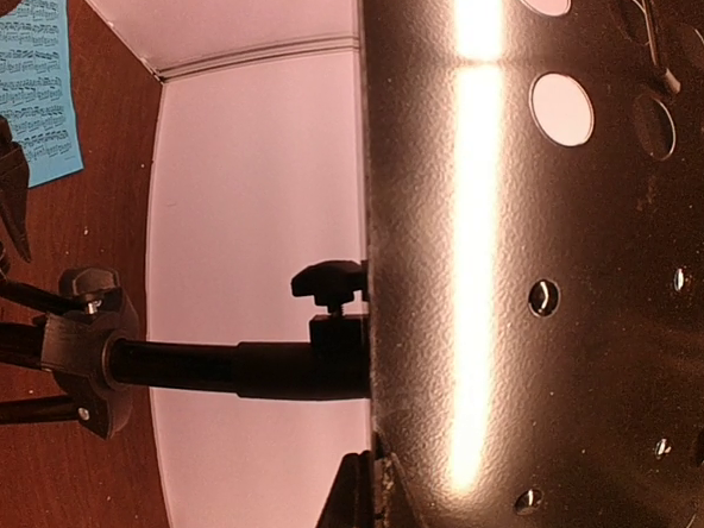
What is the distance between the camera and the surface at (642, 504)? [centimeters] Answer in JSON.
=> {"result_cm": 10.7}
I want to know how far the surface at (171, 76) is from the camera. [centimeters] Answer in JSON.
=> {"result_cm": 76.5}
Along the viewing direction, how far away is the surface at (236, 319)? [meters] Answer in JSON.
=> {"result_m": 0.694}
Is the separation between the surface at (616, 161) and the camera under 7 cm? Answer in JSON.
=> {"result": false}
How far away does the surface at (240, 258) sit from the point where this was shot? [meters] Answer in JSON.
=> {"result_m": 0.709}
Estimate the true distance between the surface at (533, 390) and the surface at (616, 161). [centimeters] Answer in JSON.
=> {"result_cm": 7.1}
